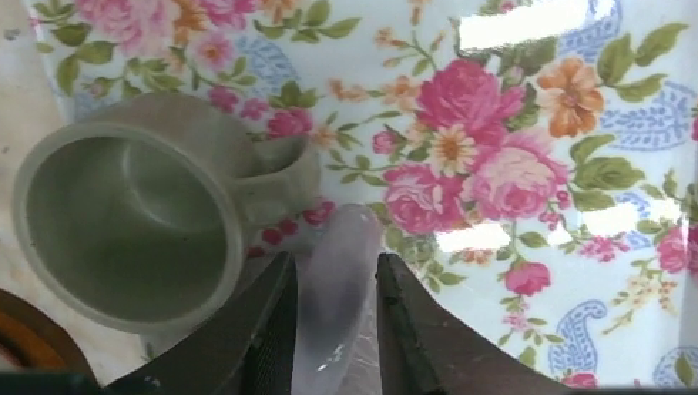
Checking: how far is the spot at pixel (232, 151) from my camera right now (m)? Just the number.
0.180
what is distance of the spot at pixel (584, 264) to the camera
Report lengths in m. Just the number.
0.218
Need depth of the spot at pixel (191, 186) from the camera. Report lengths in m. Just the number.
0.213
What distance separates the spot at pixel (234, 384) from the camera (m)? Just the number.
0.073
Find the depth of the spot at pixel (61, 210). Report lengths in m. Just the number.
0.183
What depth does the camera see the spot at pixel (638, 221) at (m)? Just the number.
0.210
